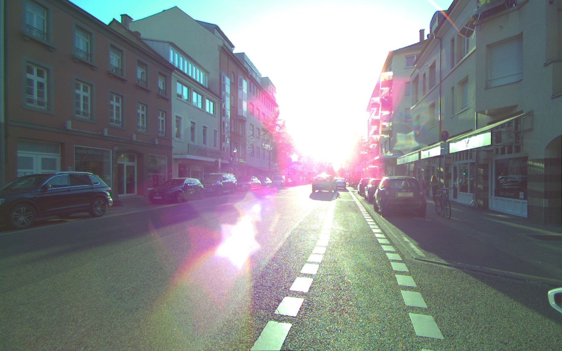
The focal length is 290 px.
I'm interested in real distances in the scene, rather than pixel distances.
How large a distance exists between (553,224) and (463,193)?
7.06m

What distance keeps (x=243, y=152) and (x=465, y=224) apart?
3465 cm

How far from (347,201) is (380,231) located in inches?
325

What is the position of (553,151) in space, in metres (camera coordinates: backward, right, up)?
(-9.47, 8.86, 0.81)

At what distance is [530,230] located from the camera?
25.9 ft

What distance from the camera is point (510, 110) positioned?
10.8m

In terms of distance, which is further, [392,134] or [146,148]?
[392,134]

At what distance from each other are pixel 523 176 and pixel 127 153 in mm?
21977

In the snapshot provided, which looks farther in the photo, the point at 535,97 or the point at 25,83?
the point at 25,83

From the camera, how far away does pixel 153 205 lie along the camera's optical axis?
45.4 ft

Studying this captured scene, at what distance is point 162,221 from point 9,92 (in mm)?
9789

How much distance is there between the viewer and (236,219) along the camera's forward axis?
29.9ft

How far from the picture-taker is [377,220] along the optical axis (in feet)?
32.9

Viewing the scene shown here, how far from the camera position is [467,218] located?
1000 centimetres

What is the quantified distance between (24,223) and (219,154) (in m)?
22.3

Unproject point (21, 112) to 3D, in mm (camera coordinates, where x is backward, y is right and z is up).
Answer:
(-12579, -11412, 2728)

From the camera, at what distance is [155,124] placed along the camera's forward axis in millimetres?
21749

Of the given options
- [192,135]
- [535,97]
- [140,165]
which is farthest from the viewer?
[192,135]

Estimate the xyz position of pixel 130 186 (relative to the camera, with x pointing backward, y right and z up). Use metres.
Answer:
(-22.54, -11.92, -0.69)

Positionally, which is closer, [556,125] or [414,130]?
[556,125]

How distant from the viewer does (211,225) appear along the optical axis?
8075 mm

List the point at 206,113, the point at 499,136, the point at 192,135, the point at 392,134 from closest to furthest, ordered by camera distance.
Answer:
the point at 499,136
the point at 192,135
the point at 206,113
the point at 392,134

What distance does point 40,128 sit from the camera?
527 inches
